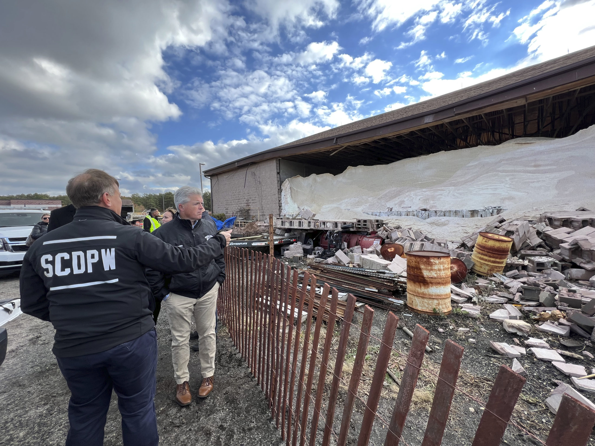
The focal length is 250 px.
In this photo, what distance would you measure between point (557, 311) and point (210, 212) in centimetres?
2057

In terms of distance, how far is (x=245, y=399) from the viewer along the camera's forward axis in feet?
8.13

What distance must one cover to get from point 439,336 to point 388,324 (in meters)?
3.12

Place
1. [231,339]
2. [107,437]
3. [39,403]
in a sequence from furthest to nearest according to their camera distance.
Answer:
[231,339], [39,403], [107,437]

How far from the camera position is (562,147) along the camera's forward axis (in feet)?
24.4

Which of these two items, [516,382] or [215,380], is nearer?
[516,382]

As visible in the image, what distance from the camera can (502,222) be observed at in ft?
24.3

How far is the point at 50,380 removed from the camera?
2828 millimetres

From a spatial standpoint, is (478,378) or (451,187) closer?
(478,378)

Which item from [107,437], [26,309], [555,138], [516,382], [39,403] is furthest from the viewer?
[555,138]

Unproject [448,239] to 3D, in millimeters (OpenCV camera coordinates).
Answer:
(4730, 512, 7809)

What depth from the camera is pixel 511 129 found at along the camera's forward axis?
10.8 m

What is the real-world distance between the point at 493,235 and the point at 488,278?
96 centimetres

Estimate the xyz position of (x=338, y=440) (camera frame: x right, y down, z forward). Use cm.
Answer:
(24, 127, 146)

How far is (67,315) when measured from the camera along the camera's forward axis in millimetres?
1382

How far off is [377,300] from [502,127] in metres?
10.7

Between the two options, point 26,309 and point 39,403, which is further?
point 39,403

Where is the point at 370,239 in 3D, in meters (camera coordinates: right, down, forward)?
(2.43, 0.54, 8.36)

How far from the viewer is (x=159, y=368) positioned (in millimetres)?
2961

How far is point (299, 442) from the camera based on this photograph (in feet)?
6.50

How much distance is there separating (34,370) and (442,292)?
5656 mm

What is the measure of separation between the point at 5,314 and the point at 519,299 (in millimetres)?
7700

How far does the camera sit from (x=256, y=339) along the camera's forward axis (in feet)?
9.14
